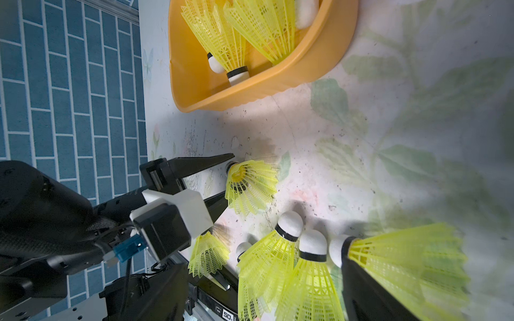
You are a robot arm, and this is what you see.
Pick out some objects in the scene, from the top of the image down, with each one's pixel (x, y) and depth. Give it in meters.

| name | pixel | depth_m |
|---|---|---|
| yellow shuttlecock | [268, 26] | 0.157 |
| orange plastic container | [320, 47] | 0.124 |
| yellow shuttlecock | [225, 47] | 0.206 |
| yellow shuttlecock | [209, 255] | 0.300 |
| yellow shuttlecock | [266, 266] | 0.187 |
| yellow shuttlecock | [309, 293] | 0.159 |
| yellow shuttlecock | [250, 306] | 0.211 |

